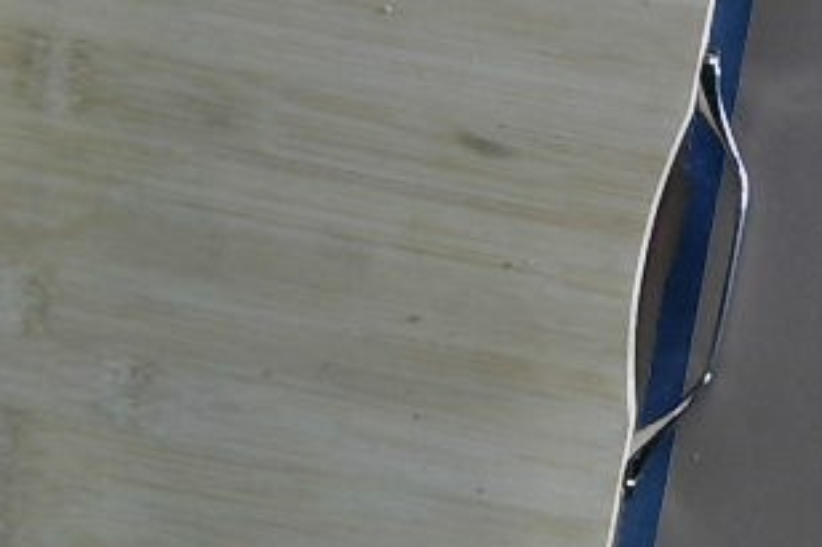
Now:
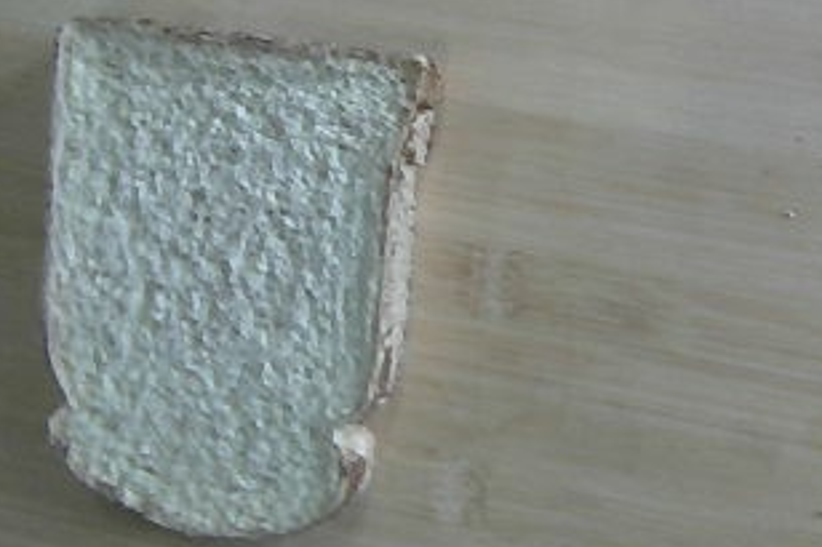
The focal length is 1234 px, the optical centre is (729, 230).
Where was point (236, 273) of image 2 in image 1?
out of view
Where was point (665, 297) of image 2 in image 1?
[250, 92]
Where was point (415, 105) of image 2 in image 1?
out of view
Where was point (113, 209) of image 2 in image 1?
out of view
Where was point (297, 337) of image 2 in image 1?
out of view
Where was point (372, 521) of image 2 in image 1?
out of view
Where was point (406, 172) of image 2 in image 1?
out of view
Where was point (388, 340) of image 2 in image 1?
out of view
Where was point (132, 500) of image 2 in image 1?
out of view
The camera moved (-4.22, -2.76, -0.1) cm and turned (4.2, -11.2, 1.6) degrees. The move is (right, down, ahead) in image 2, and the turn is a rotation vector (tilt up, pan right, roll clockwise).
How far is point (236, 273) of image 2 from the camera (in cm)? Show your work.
In image 1: out of view, so can't triangulate
Estimated depth ≈ 35.6 cm
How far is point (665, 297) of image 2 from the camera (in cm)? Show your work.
In image 1: (250, 92)
Lens distortion: small
Without the rotation = (250, 92) rotated by (-4.2, 11.2, -1.6) degrees = (511, 198)
Shift in x = 511 − 665 = -154 px
Pixels from centre = 511 − 729 = -218 px
Depth = (focal length × move right − pixels from centre × move ahead) / shift = (1234 × (-4.22) − (-218) × (-0.1)) / (-154) = (-5207.48 − 21.8) / (-154) = -5229.28 / (-154) = 34.0 cm
